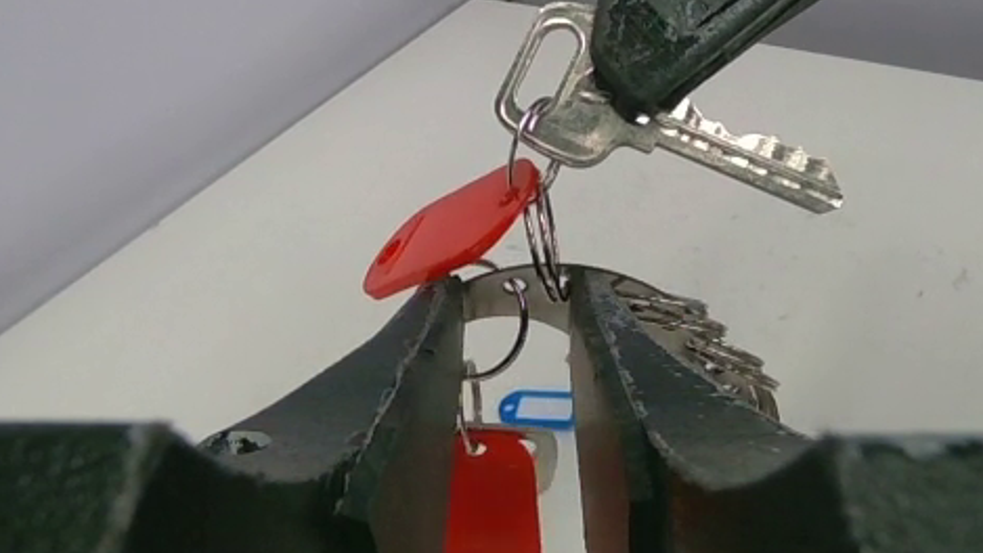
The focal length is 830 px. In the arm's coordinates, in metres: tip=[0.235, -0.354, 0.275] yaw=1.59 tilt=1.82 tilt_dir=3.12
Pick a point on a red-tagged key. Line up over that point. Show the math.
Red-tagged key: at (449, 233)
Going straight down, the gripper lands at: (521, 299)
Offset right in the image ≈ -0.011 m
Offset up in the image ≈ 0.006 m
Image right, in the arm's axes = (cos(yaw), sin(yaw)) = (cos(1.59), sin(1.59)) = (-0.019, 1.000)
Image up, in the arm's axes = (-sin(yaw), cos(yaw)) = (-1.000, -0.019)
Move = offset right × image right + offset up × image up = -0.011 × (-0.019, 1.000) + 0.006 × (-1.000, -0.019) = (-0.006, -0.011) m
Goal = tip + move = (0.235, -0.354) + (-0.006, -0.011) = (0.229, -0.365) m
Distance to move = √((-0.006)² + (-0.011)²) = 0.013 m
Lined up already (within 0.02 m)? 0.013 < 0.02, so yes
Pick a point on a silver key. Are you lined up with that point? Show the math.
Silver key: at (575, 128)
Going straight down, the gripper lands at: (521, 299)
Offset right in the image ≈ 0.015 m
Offset up in the image ≈ 0.002 m
Image right, in the arm's axes = (cos(yaw), sin(yaw)) = (cos(1.59), sin(1.59)) = (-0.019, 1.000)
Image up, in the arm's axes = (-sin(yaw), cos(yaw)) = (-1.000, -0.019)
Move = offset right × image right + offset up × image up = 0.015 × (-0.019, 1.000) + 0.002 × (-1.000, -0.019) = (-0.002, 0.015) m
Goal = tip + move = (0.235, -0.354) + (-0.002, 0.015) = (0.233, -0.339) m
Distance to move = √((-0.002)² + 0.015²) = 0.015 m
Lined up (within 0.02 m)? 0.015 < 0.02, so yes
